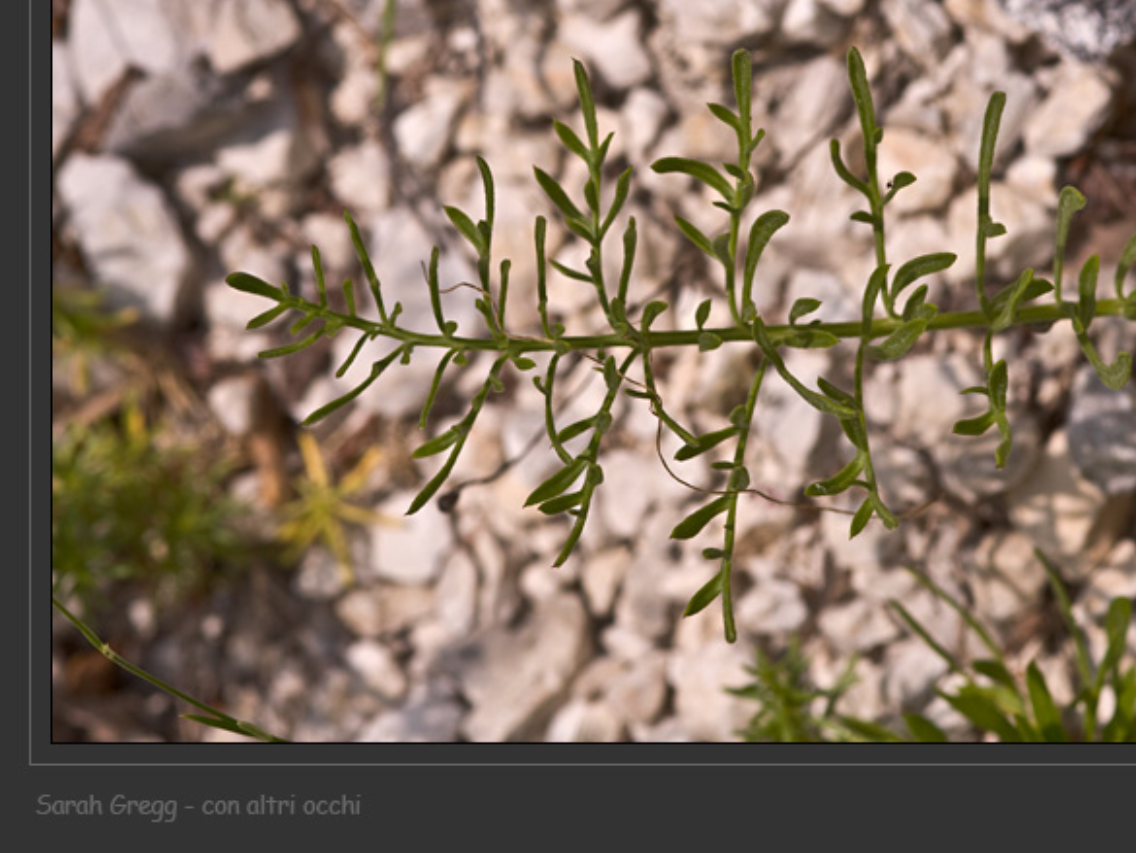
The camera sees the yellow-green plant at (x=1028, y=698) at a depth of 7.5 in.
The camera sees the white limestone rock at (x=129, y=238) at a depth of 8.8 in.
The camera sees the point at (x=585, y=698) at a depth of 8.4 in.
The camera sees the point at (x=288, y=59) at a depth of 8.8 in.
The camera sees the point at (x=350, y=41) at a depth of 8.8 in.
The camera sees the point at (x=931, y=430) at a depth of 7.6 in.
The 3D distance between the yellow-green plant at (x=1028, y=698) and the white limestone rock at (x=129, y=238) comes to 5.0 in.
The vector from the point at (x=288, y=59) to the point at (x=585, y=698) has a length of 3.6 in.
